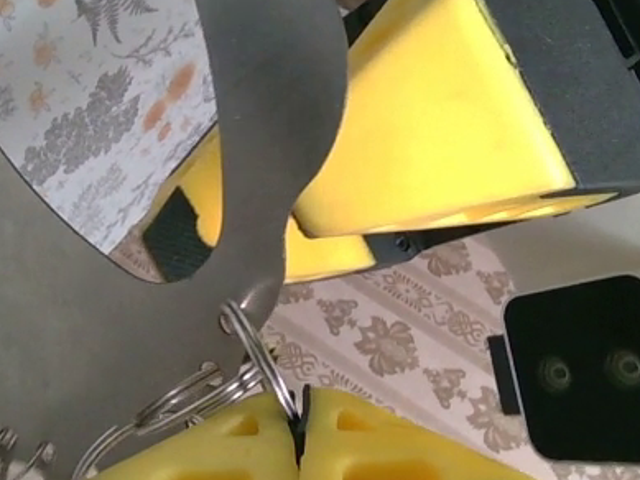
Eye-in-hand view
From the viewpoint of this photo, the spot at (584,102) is 0.100 metres away.
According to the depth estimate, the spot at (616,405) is 0.153 metres from the camera.
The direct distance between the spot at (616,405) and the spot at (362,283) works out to 0.593 metres.
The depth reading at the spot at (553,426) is 0.165 metres.
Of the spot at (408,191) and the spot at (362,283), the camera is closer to the spot at (408,191).
